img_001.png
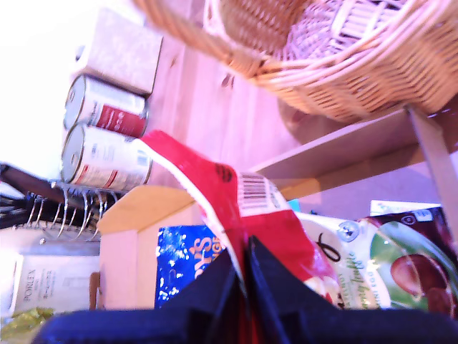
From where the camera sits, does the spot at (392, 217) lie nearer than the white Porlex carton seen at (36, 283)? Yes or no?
yes

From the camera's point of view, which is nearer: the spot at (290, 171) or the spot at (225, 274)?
spot at (225, 274)

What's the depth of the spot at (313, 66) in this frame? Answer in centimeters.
19.1

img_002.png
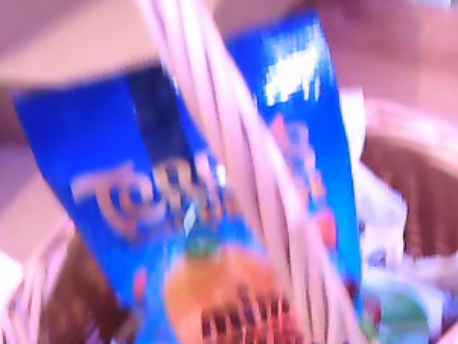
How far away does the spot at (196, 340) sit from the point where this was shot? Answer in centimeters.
25.4

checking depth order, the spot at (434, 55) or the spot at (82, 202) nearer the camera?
spot at (82, 202)

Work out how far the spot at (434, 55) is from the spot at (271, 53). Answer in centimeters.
36.4

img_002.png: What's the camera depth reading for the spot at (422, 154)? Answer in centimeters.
30.8

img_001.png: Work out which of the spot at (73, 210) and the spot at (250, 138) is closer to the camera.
spot at (250, 138)

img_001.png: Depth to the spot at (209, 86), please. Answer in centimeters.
47.5

